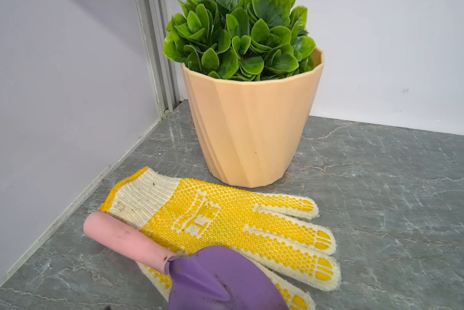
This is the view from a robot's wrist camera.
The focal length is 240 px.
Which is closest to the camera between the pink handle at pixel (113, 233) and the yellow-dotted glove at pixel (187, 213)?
pink handle

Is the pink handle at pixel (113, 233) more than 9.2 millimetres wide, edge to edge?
Yes

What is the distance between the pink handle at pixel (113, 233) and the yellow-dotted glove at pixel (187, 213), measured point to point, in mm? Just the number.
72

